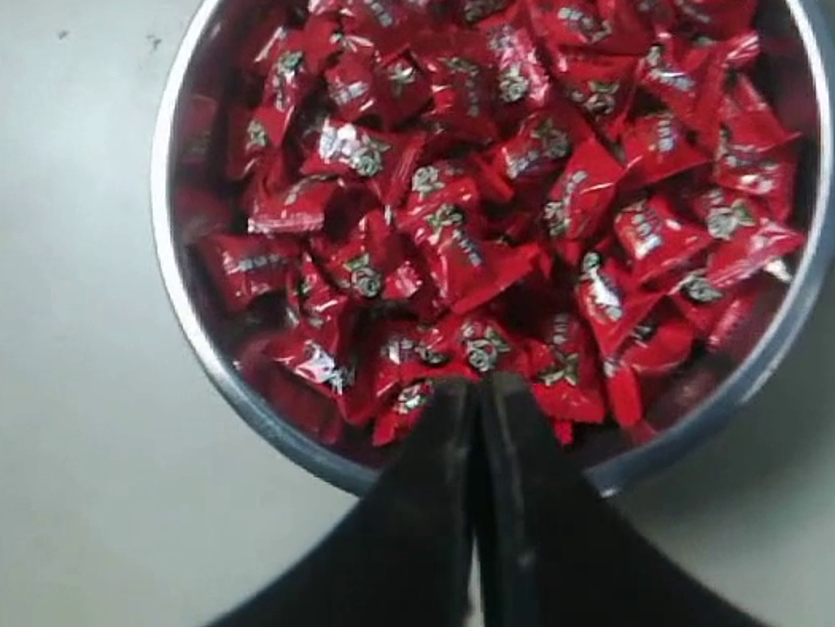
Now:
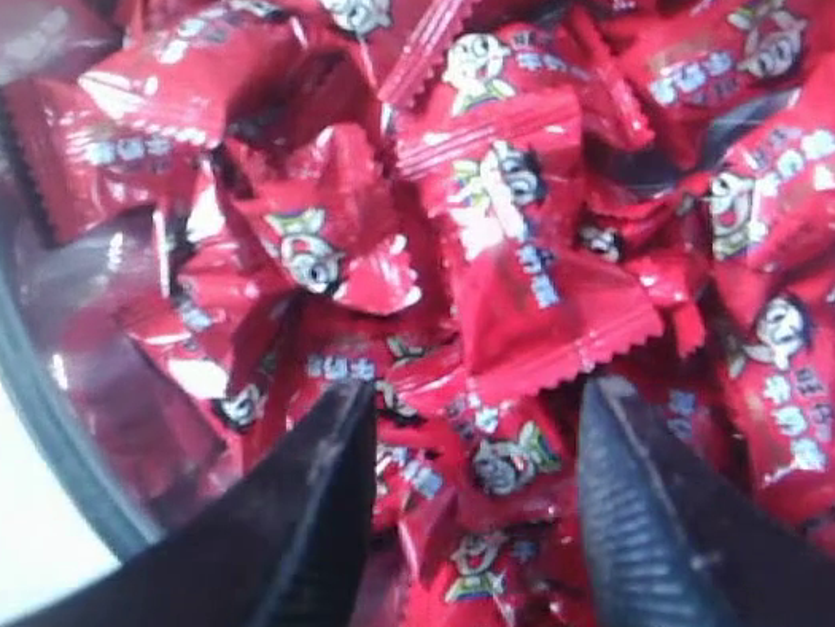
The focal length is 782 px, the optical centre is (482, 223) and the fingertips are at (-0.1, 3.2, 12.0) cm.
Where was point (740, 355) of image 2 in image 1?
[577, 282]
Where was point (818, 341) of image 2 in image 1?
[607, 264]
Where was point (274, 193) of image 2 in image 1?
[344, 253]
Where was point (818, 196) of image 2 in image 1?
[583, 196]
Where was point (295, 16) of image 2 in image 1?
[339, 176]
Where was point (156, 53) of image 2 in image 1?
[281, 202]
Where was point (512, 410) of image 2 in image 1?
[477, 321]
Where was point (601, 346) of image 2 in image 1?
[508, 280]
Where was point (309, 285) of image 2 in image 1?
[368, 293]
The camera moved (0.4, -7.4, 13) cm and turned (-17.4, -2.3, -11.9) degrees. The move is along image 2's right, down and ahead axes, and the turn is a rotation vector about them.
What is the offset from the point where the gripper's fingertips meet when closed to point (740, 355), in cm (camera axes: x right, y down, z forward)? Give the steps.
Match in image 1: (577, 282)
Lens distortion: small
With the camera's turn undone = (577, 282) rotated by (17.4, 2.3, 11.9) degrees = (622, 65)
Parallax in y = 65 - 355 = -290 px
Pixels from centre = 65 - 223 = -158 px
Depth = (focal length * move down - pixels from centre * move ahead) / parallax = (782 * (-7.4) - (-158) * 13) / (-290) = (-5786.8 - (-2054)) / (-290) = -3732.8 / (-290) = 12.9 cm
Right of the camera = (x - centre x) * depth / focal length = (740 - 482) * 12.9 / 782 = 4.3 cm
Down from the camera = (y - centre y) * depth / focal length = (355 - 223) * 12.9 / 782 = 2.2 cm
Offset = (right, down, depth) - fingertips = (4.3, 2.2, 12.9) - (-0.1, 3.2, 12.0) = (4.4, -1.0, 0.9) cm
Between the fingers? maybe
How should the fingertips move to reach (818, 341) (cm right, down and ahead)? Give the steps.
Match in image 1: (607, 264)
Lens distortion: small
With the camera's turn undone = (607, 264) rotated by (17.4, 2.3, 11.9) degrees = (657, 53)
Parallax in y = 53 - 341 = -288 px
Pixels from centre = 53 - 223 = -170 px
Depth = (focal length * move down - pixels from centre * move ahead) / parallax = (782 * (-7.4) - (-170) * 13) / (-288) = (-5786.8 - (-2210)) / (-288) = -3576.8 / (-288) = 12.4 cm
Right of the camera = (x - centre x) * depth / focal length = (818 - 482) * 12.4 / 782 = 5.3 cm
Down from the camera = (y - centre y) * depth / focal length = (341 - 223) * 12.4 / 782 = 1.9 cm
Offset = (right, down, depth) - fingertips = (5.3, 1.9, 12.4) - (-0.1, 3.2, 12.0) = (5.4, -1.3, 0.4) cm
Between the fingers? no
